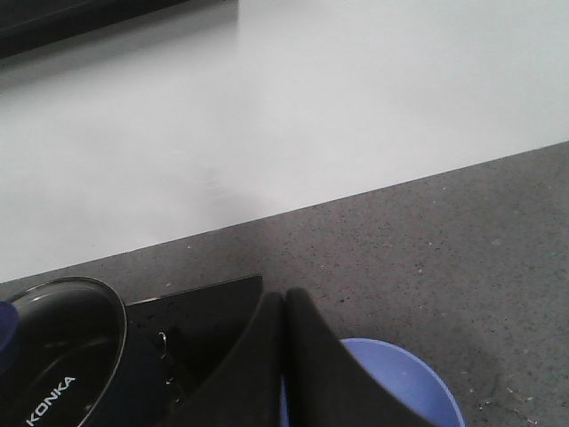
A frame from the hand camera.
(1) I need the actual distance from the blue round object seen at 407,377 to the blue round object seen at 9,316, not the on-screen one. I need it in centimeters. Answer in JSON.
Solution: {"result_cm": 30.5}
